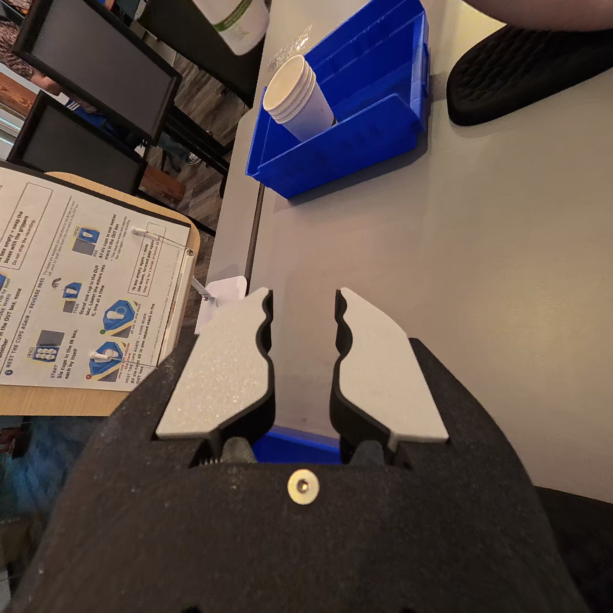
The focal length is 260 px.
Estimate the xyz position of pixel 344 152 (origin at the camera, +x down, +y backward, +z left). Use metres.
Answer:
(-0.240, -0.400, -0.060)

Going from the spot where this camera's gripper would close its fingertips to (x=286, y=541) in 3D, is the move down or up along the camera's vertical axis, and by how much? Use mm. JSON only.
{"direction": "down", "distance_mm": 47}

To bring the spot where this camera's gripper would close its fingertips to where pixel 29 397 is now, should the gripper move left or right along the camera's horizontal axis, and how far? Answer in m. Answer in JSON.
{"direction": "left", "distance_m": 0.349}

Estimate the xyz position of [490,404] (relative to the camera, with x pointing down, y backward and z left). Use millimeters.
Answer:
(97, -256, -183)

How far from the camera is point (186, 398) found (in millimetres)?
70

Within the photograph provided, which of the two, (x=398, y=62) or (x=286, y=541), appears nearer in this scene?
(x=286, y=541)

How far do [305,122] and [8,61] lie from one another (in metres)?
2.33

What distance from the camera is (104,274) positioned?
1.273 feet

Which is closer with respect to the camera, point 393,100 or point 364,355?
point 364,355

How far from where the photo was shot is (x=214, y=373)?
0.08m

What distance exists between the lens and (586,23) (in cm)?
25.4

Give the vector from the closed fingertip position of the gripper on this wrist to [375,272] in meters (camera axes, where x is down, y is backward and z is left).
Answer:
(-0.042, -0.229, -0.101)

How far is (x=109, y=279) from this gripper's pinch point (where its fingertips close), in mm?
388

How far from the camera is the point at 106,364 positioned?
37.0 centimetres

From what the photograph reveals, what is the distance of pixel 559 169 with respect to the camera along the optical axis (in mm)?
273

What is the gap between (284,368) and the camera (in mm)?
429

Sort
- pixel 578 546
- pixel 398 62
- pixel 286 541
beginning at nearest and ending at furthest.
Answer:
pixel 286 541 → pixel 578 546 → pixel 398 62

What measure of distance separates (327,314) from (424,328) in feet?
0.47

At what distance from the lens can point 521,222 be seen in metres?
0.28

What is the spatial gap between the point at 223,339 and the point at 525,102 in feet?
1.45

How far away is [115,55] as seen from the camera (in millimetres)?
708

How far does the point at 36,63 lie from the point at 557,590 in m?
1.09

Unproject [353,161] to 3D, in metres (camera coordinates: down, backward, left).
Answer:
(-0.236, -0.420, -0.076)

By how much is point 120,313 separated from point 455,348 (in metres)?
0.46

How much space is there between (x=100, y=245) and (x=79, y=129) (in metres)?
0.80

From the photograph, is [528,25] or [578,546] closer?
[578,546]

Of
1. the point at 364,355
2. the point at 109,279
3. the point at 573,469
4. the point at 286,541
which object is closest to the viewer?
the point at 286,541
